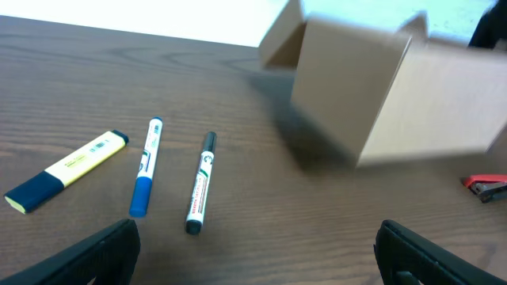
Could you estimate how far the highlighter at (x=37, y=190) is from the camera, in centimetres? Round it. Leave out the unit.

22

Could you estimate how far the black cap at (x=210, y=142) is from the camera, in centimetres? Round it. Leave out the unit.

32

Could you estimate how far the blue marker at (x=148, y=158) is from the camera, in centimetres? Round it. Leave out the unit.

28

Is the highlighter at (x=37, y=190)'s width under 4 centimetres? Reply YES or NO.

YES.

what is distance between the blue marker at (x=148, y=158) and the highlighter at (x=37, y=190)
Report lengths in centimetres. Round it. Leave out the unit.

10

